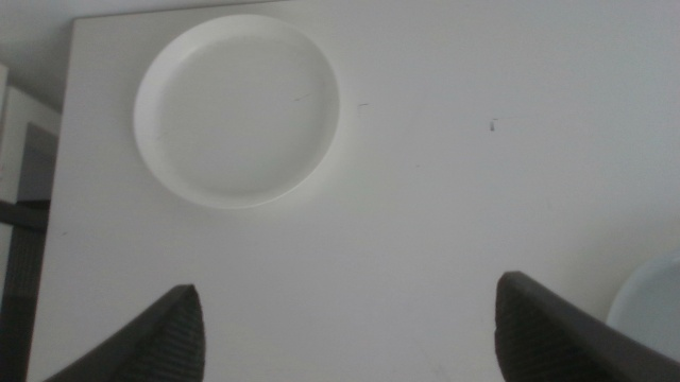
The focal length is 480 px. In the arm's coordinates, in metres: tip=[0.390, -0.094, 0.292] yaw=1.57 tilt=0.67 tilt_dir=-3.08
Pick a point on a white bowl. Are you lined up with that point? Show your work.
White bowl: pixel (236, 106)
Going straight down, the gripper lands at: (368, 332)
Offset right in the picture ~ -0.113 m
Offset up in the picture ~ 0.204 m
Picture right, in the arm's axes = (cos(yaw), sin(yaw)) = (cos(1.57), sin(1.57)) = (0.001, 1.000)
Picture up, in the arm's axes = (-sin(yaw), cos(yaw)) = (-1.000, 0.001)
Move = offset right * picture right + offset up * picture up = -0.113 * (0.001, 1.000) + 0.204 * (-1.000, 0.001) = (-0.204, -0.113) m
Target = tip + move = (0.390, -0.094) + (-0.204, -0.113) = (0.186, -0.207) m
Distance to move = sqrt((-0.204)**2 + (-0.113)**2) = 0.233 m
Lined up (within 0.02 m)? 0.233 >= 0.02, so no
